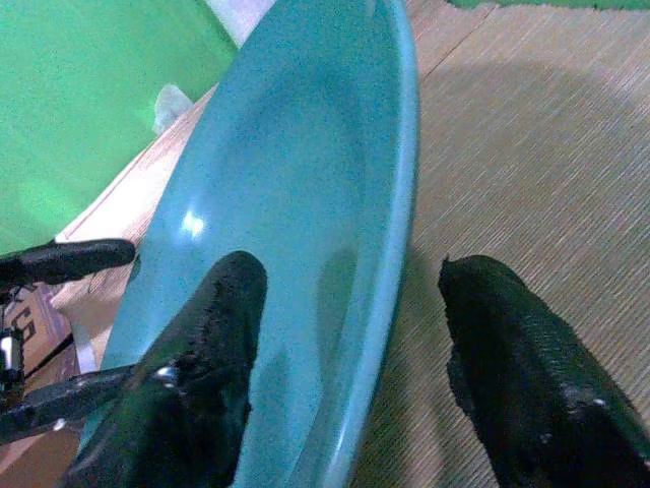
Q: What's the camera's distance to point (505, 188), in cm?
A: ~16.3 centimeters
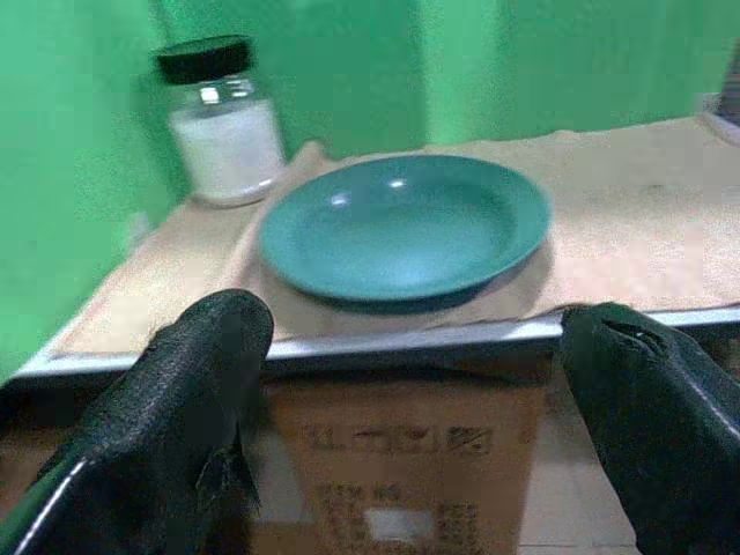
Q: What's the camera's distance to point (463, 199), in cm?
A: ~41.2 centimeters
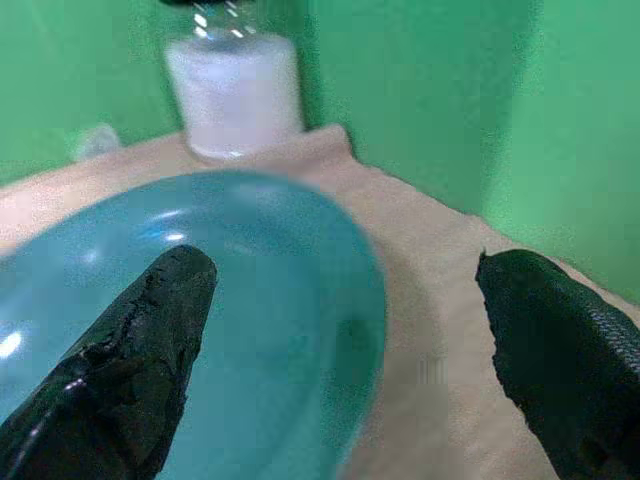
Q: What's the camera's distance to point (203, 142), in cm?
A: ~34.0 centimeters
